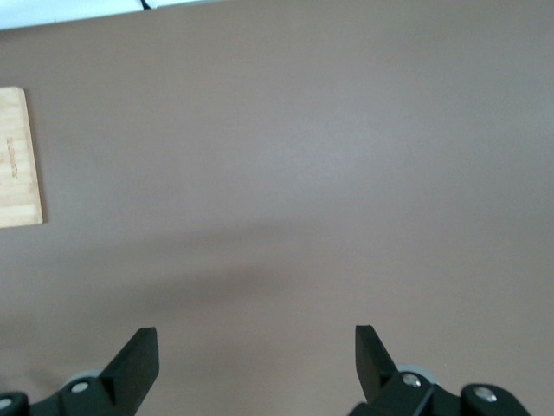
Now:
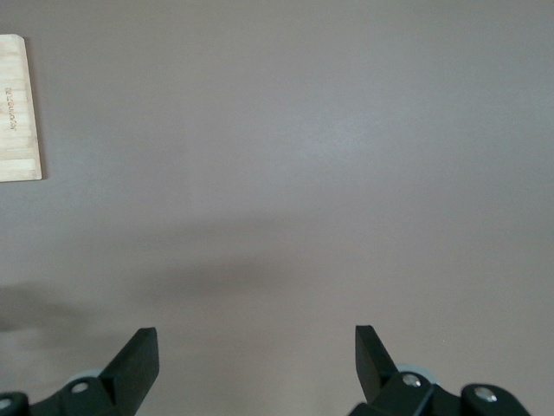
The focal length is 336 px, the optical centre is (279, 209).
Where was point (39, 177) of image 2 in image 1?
[40, 221]
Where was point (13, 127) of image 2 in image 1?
[14, 175]
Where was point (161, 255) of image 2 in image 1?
[162, 292]
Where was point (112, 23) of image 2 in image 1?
[107, 71]
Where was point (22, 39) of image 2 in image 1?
[21, 90]
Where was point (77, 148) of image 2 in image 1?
[77, 191]
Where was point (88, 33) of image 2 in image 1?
[85, 81]
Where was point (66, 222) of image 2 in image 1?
[67, 263]
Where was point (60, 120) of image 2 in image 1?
[59, 165]
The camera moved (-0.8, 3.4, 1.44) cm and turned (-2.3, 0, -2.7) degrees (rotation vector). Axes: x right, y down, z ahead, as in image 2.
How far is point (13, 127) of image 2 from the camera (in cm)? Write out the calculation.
In image 1: (14, 175)
Lens distortion: small
With the camera's turn undone = (14, 175) rotated by (2.3, 0, 2.7) degrees = (15, 149)
Parallax in y = 149 − 127 = 22 px
Pixels from centre = 149 − 209 = -60 px
Depth = (focal length × move down − pixels from centre × move ahead) ÷ parallax = (336 × 3.4 − (-60) × 1.44) ÷ 22 = (1142.4 − (-86.4)) ÷ 22 = 1228.8 ÷ 22 = 55.9 cm
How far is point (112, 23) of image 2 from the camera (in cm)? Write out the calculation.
In image 1: (107, 71)
Lens distortion: small
With the camera's turn undone = (107, 71) rotated by (2.3, 0, 2.7) degrees = (111, 47)
Parallax in y = 47 − 23 = 24 px
Pixels from centre = 47 − 209 = -162 px
Depth = (focal length × move down − pixels from centre × move ahead) ÷ parallax = (336 × 3.4 − (-162) × 1.44) ÷ 24 = (1142.4 − (-233.28)) ÷ 24 = 1375.68 ÷ 24 = 57.3 cm
